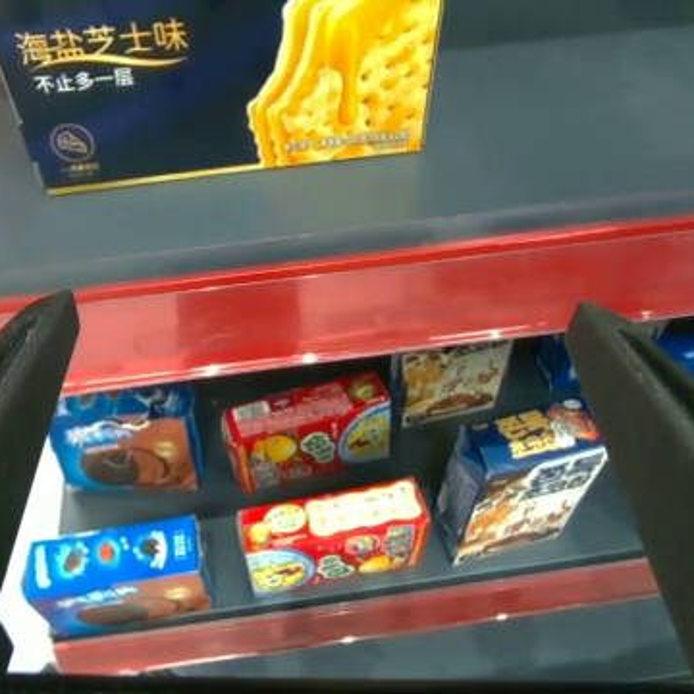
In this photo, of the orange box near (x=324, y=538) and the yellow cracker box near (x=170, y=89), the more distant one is the orange box.
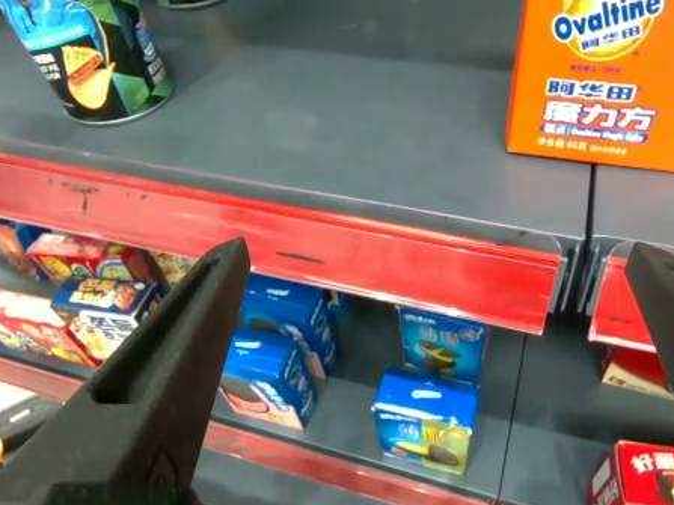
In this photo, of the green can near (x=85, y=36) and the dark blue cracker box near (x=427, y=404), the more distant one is the dark blue cracker box.
